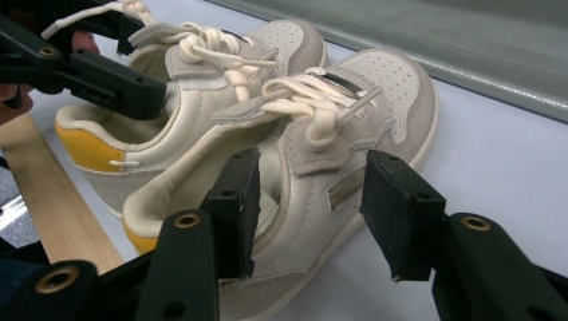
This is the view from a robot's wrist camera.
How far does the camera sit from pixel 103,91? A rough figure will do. 0.12m
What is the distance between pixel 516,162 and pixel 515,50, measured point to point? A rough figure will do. 0.08m
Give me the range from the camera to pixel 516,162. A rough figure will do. 0.14m
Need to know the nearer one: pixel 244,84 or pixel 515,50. pixel 244,84
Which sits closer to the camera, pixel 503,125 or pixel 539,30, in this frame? pixel 503,125
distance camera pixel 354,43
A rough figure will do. 0.21m
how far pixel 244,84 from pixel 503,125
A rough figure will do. 0.14m
